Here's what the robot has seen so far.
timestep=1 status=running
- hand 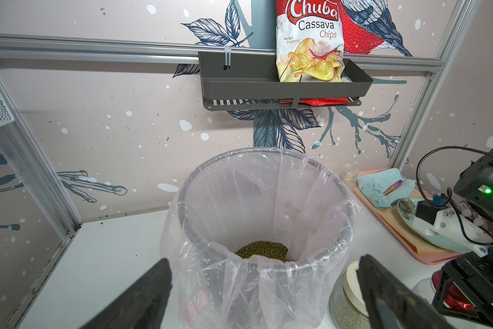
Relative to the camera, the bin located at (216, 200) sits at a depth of 13 inches.
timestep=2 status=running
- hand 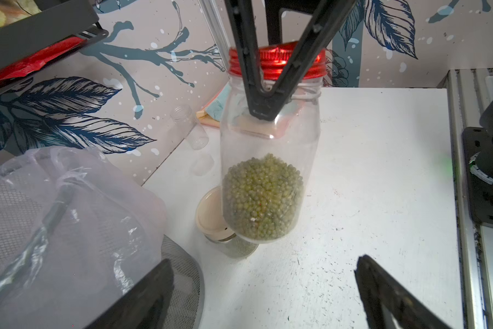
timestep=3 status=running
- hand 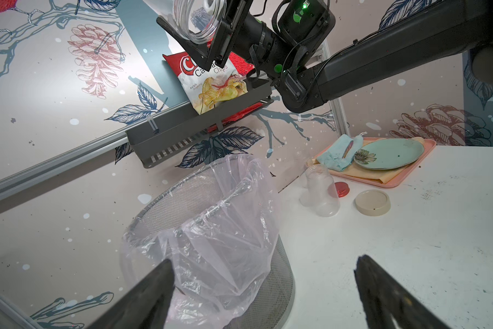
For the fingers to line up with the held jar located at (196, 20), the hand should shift 4 inches to the left.
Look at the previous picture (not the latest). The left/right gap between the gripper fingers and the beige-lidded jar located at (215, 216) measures 3 inches to the left.
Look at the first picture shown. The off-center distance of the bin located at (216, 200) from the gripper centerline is 3 inches to the left.
